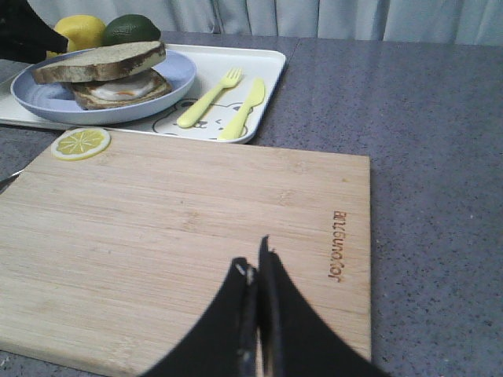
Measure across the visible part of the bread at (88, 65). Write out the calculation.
True span ≈ 16.2 cm
Edge pixels: (32, 74), (165, 54)
Span in the image = √((165 − 32)² + (74 − 54)²) = 134 px
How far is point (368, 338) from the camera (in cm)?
23.4
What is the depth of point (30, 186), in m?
0.359
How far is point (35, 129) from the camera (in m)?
0.467
